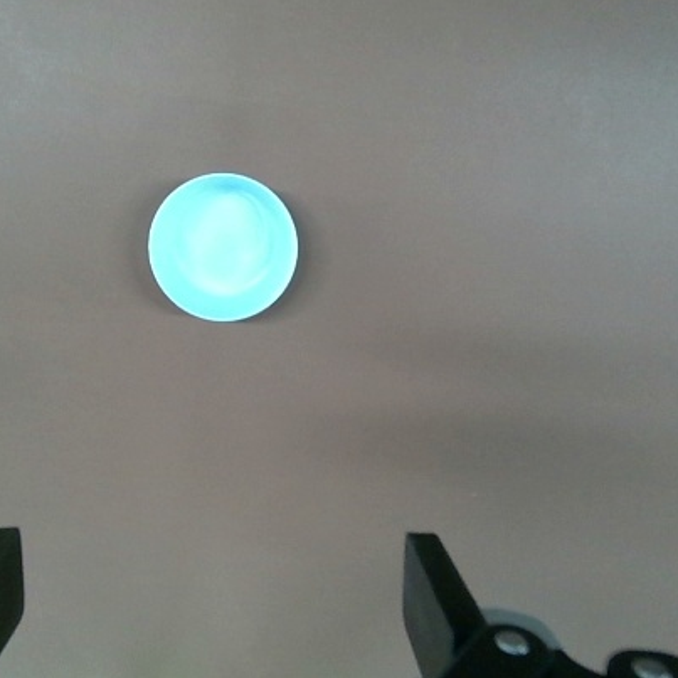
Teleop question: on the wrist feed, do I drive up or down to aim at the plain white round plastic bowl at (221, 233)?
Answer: The answer is up.
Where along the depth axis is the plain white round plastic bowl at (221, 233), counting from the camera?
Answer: 0.562 meters or so.
